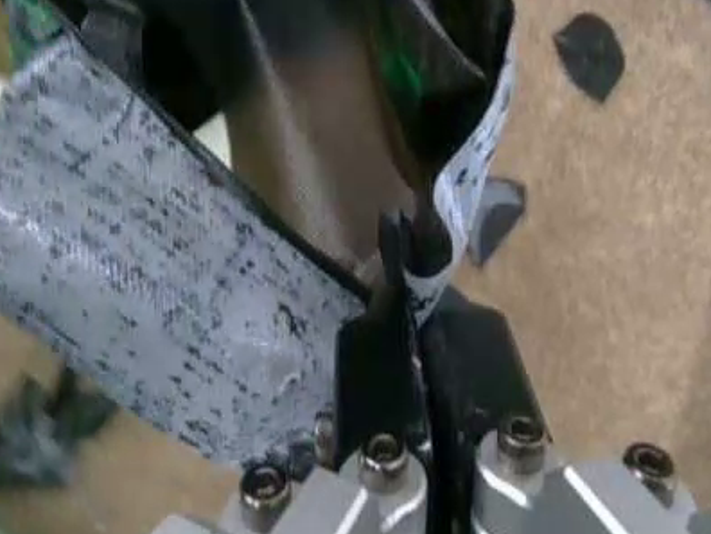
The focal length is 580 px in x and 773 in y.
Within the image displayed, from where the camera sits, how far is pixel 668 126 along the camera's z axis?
53.8 cm

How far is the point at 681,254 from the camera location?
1.668 ft

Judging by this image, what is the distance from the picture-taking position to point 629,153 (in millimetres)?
524

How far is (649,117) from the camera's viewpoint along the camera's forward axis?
53.7 cm

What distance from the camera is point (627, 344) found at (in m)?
0.479

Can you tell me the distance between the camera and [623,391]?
0.468 m

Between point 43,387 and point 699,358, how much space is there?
1.680 feet

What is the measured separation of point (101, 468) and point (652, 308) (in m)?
0.442

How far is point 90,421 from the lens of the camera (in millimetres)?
397

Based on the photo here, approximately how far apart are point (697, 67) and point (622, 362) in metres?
0.242

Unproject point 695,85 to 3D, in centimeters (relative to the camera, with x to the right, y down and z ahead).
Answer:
(32.1, -12.8, 55.3)

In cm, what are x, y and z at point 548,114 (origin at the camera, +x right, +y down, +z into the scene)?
(17.0, -10.1, 51.9)

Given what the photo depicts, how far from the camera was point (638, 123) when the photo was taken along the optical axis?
0.533 m

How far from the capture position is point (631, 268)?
49.7 cm

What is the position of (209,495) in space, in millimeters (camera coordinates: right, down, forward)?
(-101, 118, 397)

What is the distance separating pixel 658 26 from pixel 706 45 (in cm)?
5.0

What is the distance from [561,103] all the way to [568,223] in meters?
0.085
